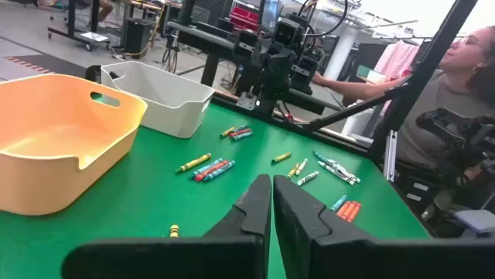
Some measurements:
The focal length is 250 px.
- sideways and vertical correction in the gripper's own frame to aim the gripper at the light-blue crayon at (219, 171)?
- 6 centimetres to the left; 13 centimetres down
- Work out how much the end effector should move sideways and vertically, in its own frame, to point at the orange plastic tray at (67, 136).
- 28 centimetres to the left; 6 centimetres down
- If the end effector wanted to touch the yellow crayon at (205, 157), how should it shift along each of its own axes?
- 9 centimetres to the left; 12 centimetres down; 30 centimetres forward
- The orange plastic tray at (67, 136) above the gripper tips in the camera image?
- yes
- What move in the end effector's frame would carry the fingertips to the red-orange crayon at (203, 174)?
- 8 centimetres to the left; 12 centimetres down; 25 centimetres forward
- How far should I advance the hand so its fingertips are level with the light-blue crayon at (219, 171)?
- 27 centimetres
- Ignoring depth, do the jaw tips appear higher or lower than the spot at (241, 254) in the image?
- higher
